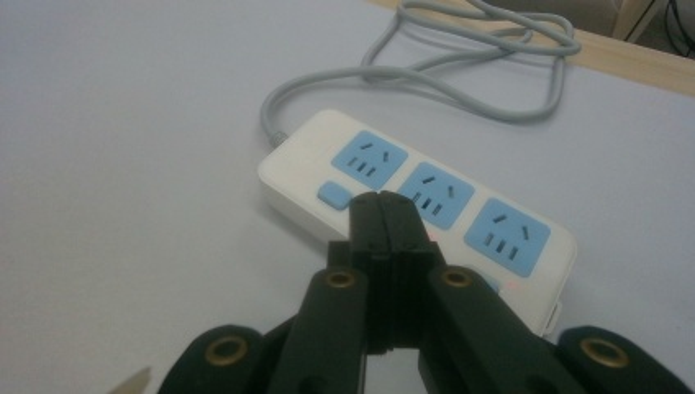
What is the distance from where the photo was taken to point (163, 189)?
0.233m

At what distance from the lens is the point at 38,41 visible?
0.327 m

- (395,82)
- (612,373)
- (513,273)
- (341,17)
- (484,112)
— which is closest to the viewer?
(612,373)

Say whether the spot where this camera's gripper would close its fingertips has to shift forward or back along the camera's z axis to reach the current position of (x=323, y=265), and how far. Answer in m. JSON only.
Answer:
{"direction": "forward", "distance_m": 0.089}

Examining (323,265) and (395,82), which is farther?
(395,82)

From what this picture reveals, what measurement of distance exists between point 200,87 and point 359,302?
0.904ft

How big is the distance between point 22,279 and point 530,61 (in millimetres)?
392

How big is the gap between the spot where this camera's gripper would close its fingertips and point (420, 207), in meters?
0.081

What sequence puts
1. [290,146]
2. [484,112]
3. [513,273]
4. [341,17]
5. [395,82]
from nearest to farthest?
[513,273]
[290,146]
[484,112]
[395,82]
[341,17]

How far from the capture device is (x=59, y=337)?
182mm

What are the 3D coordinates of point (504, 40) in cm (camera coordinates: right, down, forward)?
(13.3, -13.2, 30.0)

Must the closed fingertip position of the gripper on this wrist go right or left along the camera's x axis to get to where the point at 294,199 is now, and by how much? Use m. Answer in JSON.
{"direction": "left", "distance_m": 0.037}

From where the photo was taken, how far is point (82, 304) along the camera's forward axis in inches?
7.51

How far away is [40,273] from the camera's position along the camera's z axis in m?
0.201

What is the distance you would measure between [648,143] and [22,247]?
16.29 inches

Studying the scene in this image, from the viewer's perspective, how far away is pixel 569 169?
23.8 cm

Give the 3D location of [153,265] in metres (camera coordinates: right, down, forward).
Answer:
(-0.111, 0.039, 0.203)

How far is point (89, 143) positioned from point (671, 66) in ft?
1.599

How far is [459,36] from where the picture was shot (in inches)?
12.83

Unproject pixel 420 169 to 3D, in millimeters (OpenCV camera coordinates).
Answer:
(41, -15, 201)

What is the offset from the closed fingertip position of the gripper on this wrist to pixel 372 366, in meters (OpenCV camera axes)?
(0.004, 0.076, 0.060)

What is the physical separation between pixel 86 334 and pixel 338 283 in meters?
0.179

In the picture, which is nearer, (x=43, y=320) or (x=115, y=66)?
(x=43, y=320)

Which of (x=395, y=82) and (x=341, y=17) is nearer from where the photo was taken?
(x=395, y=82)

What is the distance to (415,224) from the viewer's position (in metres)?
0.095

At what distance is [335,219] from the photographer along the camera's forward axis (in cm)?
18.5

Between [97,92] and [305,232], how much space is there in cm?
22.0
